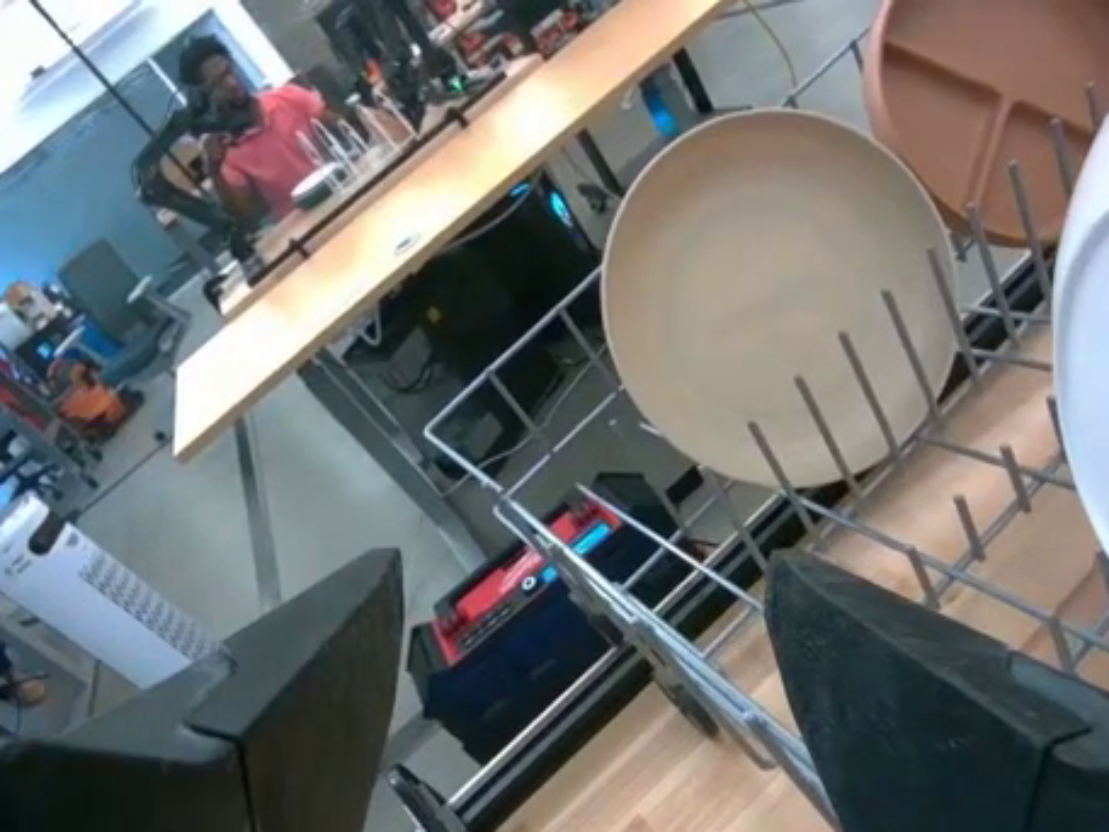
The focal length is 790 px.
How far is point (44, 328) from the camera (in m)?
4.344
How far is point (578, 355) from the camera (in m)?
2.568
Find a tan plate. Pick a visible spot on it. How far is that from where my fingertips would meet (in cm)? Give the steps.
Where the fingertips would meet: pixel (589, 581), depth ≈ 11.0 cm
Tan plate: pixel (777, 217), depth ≈ 41.0 cm
Forward = object depth − fingertip depth = 41.0 − 11.0 = 30.0 cm
Right of the fingertips ≈ 12.6 cm
Down from the fingertips ≈ -13.8 cm
Straight-line distance = √(forward² + right² + down²) = √(30.0² + 12.6² + (-13.8)²) = 35.3 cm
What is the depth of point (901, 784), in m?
0.076
